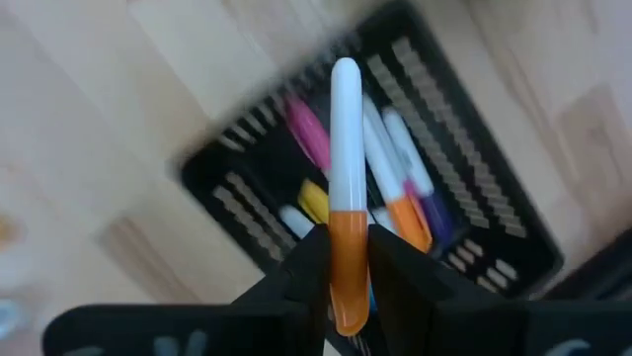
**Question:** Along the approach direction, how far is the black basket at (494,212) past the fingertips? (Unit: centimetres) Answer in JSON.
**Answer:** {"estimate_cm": 5.7}

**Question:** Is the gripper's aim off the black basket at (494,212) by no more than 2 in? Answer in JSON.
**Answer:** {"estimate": false}

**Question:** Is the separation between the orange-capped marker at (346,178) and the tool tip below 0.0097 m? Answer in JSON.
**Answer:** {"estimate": false}

